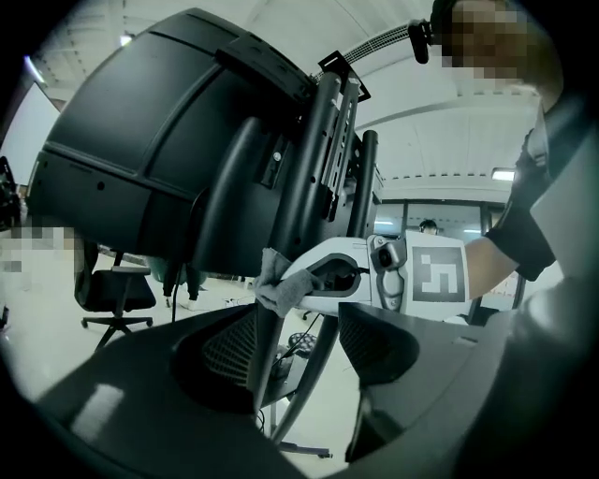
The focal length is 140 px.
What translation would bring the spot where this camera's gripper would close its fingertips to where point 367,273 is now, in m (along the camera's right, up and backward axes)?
(0.070, 0.012, -0.038)

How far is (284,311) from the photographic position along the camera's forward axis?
120 mm

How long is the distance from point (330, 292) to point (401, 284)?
0.245ft

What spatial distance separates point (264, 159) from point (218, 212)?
134 millimetres

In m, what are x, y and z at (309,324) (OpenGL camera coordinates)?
(0.161, -1.321, -1.936)

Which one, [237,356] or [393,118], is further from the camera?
[393,118]

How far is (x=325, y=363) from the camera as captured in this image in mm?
309

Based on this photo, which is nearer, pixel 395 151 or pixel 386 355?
pixel 386 355

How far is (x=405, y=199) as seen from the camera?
2.752m

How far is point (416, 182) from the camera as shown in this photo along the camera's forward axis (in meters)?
2.283

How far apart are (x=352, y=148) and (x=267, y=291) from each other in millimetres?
429

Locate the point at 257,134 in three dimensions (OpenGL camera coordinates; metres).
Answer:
(-0.080, 0.203, -0.237)

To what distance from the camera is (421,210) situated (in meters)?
2.529

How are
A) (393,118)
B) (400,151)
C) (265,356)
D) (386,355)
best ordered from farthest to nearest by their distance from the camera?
1. (400,151)
2. (393,118)
3. (265,356)
4. (386,355)

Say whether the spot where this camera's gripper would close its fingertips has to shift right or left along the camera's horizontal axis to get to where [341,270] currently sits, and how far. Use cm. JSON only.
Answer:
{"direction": "right", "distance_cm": 4.9}

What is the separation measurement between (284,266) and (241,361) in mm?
103

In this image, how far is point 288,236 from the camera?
18.3cm

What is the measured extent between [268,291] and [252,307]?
1.87 inches

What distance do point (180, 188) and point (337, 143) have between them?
34.4 centimetres

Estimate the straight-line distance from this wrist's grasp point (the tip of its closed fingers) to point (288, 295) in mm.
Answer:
21

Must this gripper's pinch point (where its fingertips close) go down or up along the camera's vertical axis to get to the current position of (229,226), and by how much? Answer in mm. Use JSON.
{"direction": "up", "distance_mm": 71}

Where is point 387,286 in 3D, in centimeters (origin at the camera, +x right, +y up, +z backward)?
(8.9, -5.0, -12.4)

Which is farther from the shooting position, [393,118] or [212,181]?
[393,118]

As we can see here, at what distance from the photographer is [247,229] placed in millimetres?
250

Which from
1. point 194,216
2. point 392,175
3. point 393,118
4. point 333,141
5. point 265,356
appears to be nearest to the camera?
point 265,356

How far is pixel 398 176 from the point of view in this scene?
2.496 meters

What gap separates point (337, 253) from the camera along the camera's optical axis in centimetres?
15.9
